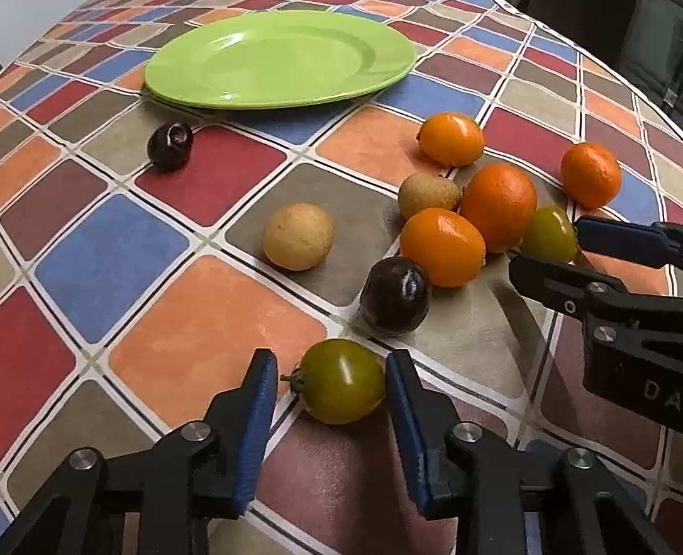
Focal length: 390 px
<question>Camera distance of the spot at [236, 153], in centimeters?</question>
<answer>Somewhere near 21.0 cm.</answer>
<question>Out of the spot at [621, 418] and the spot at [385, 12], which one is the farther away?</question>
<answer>Farther: the spot at [385, 12]</answer>
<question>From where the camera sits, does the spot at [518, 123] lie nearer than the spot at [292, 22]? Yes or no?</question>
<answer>Yes</answer>
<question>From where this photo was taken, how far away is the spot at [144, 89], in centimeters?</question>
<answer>Depth: 26.3 cm.</answer>
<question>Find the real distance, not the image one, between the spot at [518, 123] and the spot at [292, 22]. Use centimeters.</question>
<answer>Best guess: 24.1 cm.</answer>
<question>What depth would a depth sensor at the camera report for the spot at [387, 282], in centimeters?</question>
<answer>Estimated at 13.1 cm.</answer>
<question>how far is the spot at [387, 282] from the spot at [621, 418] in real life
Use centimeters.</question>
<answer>Roughly 11.8 cm in a straight line.</answer>
